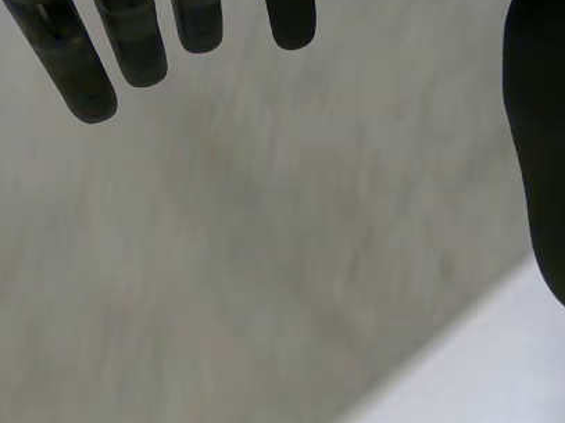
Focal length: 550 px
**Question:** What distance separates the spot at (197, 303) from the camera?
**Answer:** approximately 0.648 meters

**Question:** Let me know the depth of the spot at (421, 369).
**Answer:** approximately 0.681 meters

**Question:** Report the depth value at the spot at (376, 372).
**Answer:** approximately 0.697 meters

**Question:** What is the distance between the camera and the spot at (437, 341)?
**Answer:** approximately 0.720 meters

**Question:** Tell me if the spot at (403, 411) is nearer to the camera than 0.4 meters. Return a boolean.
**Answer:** false

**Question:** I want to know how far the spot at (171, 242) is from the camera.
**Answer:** approximately 0.649 meters

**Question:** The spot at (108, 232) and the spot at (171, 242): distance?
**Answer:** approximately 0.071 meters

